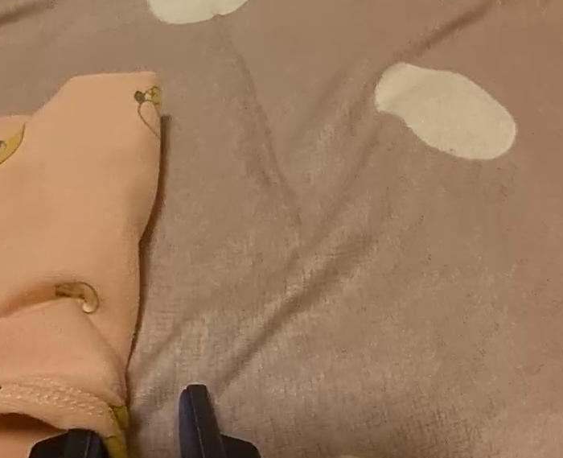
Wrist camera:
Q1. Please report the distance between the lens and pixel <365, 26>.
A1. The distance between the lens and pixel <365, 26> is 24.9 centimetres.

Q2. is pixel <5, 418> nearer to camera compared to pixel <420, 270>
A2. Yes

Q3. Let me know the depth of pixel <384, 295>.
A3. Along the camera's viewing axis, pixel <384, 295> is 13.3 centimetres out.

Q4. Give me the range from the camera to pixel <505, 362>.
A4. The estimated depth of pixel <505, 362> from the camera is 12.1 centimetres.

